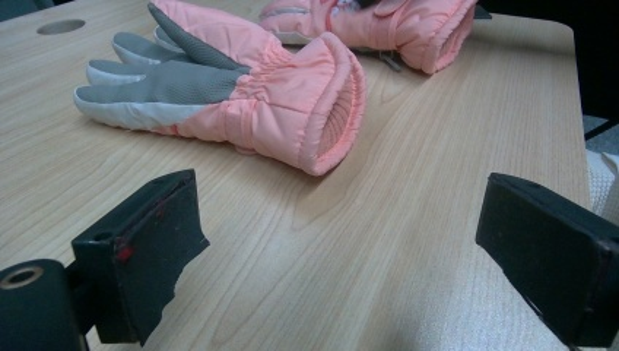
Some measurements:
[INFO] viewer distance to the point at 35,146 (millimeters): 206
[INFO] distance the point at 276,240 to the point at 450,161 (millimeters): 112
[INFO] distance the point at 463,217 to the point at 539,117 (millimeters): 118
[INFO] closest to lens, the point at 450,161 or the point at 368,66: point at 450,161
